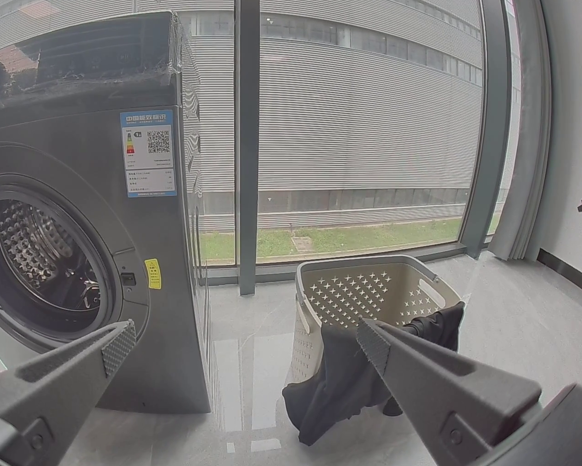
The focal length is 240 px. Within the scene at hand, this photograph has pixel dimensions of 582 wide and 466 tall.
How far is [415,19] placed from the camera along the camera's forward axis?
84.1cm

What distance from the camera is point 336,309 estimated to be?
729 mm

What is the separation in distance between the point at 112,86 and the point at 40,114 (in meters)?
0.113

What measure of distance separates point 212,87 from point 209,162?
0.291 metres

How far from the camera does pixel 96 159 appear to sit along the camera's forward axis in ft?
0.731

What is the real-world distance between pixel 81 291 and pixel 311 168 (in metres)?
0.924

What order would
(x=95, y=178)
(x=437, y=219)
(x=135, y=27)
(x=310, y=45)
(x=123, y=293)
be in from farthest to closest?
(x=437, y=219), (x=310, y=45), (x=123, y=293), (x=95, y=178), (x=135, y=27)

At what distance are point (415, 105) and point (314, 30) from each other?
0.609 m

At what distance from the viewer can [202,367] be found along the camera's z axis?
17.12 inches

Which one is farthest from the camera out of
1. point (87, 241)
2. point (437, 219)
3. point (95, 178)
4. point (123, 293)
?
point (437, 219)

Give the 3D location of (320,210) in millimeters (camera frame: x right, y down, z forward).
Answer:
(137, -101, 1122)

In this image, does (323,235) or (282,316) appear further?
(323,235)

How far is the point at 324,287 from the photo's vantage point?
679 millimetres

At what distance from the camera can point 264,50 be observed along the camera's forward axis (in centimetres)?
74.9

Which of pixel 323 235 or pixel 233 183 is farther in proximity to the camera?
pixel 323 235

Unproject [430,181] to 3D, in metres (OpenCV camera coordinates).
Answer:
(0.789, -0.267, 1.259)

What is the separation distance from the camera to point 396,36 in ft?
2.823

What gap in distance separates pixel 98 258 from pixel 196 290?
17.0cm

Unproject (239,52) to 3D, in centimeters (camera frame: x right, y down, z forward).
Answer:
(-14.3, -58.4, 62.9)

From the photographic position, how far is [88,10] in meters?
0.450

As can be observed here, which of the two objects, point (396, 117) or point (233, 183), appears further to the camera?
point (396, 117)

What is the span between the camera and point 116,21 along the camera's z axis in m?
0.164

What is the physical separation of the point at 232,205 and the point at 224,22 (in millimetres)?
738
